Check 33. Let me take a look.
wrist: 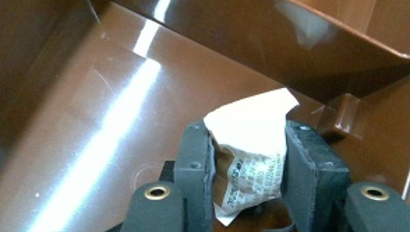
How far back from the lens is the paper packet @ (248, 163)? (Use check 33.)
84mm
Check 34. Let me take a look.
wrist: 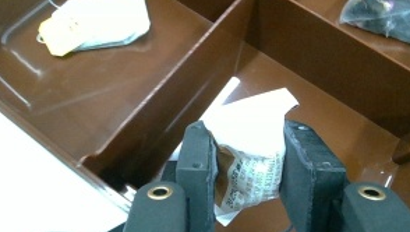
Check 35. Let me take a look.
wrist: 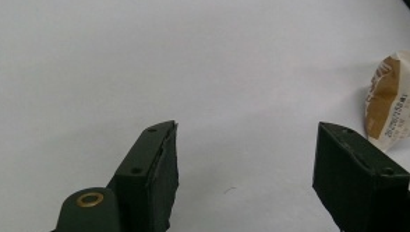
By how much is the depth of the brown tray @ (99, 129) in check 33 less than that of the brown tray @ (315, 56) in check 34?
50mm
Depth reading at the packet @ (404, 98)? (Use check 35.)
128mm
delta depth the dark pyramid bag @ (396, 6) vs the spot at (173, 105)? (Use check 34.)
34mm
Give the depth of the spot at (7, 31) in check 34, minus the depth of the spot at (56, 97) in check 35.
50mm
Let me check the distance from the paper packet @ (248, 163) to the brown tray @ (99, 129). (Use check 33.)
66mm
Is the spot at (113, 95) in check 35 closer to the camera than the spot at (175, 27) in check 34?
Yes
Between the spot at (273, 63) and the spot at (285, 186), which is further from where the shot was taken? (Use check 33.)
The spot at (273, 63)
